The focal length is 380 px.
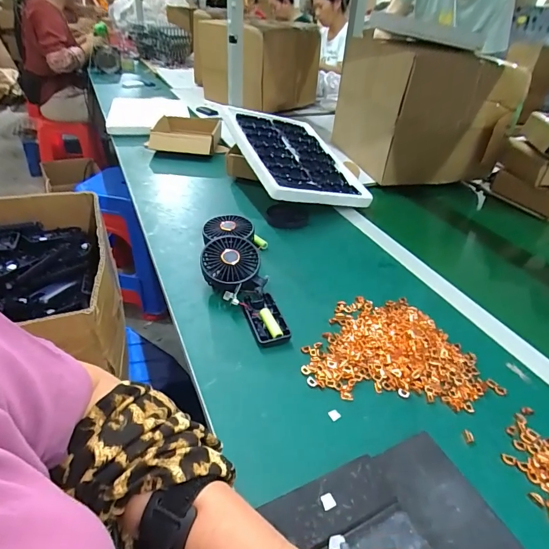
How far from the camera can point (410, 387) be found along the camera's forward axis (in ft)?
1.467

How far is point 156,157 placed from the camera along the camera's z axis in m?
0.973

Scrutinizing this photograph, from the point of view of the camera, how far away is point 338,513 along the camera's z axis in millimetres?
309

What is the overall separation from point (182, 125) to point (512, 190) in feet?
2.814

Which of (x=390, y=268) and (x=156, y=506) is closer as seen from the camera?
(x=156, y=506)

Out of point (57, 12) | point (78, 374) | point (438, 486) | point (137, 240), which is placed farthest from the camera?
point (57, 12)

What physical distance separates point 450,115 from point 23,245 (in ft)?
2.870

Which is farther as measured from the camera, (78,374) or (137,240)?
(137,240)

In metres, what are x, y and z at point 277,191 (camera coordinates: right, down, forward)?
(0.005, -0.152, 0.697)

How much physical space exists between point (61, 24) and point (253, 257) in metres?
1.683

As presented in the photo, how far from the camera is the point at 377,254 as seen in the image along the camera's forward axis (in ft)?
2.211

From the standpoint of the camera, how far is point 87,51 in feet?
5.667

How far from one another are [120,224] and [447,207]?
1.017 metres

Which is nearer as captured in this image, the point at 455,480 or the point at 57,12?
the point at 455,480

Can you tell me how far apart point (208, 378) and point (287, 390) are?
0.094 m

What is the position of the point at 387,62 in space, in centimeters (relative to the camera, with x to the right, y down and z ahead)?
(24.2, -45.3, 81.1)

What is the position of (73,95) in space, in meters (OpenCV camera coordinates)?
(-0.972, -0.865, 1.834)

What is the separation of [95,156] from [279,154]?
1662 mm

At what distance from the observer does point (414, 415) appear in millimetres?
416

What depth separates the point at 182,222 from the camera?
72.7cm

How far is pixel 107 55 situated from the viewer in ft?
5.639

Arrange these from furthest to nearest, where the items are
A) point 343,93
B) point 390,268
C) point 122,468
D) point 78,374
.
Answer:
point 343,93
point 390,268
point 78,374
point 122,468

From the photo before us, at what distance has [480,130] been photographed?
0.847 meters
